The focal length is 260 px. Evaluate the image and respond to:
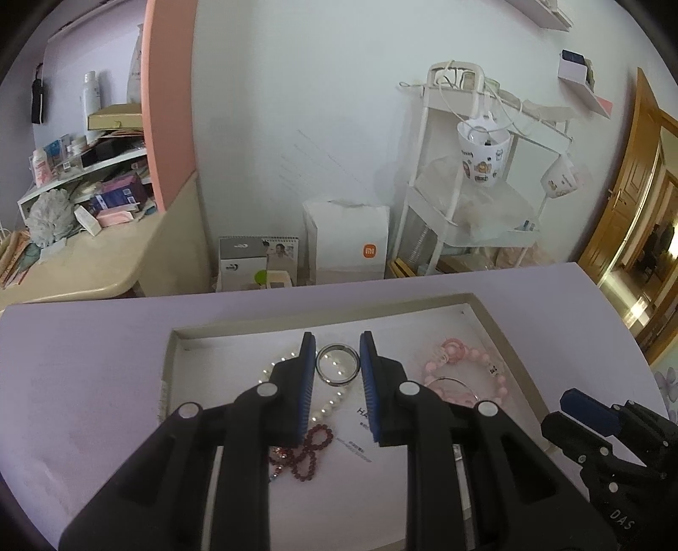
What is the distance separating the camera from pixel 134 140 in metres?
0.34

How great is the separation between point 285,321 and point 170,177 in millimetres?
412

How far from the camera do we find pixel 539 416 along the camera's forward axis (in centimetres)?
15.7

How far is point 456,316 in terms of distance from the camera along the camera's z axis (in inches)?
9.86

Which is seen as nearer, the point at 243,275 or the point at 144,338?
the point at 144,338

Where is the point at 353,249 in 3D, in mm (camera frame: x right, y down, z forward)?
(45, -80, 744)

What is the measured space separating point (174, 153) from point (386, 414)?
570mm

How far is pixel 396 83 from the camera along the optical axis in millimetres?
532

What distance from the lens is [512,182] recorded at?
821 millimetres

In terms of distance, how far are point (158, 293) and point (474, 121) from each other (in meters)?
0.64

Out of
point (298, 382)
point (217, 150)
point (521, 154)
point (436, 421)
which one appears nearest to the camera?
point (436, 421)

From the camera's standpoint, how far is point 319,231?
710 mm

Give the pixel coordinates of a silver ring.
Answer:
[337,364]

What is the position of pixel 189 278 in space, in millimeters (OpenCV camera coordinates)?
(-345, 3, 537)

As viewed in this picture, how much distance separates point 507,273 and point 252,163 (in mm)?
629

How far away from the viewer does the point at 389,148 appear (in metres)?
0.66

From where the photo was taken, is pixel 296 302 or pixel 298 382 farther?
pixel 296 302

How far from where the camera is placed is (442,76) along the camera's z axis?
1.435 feet
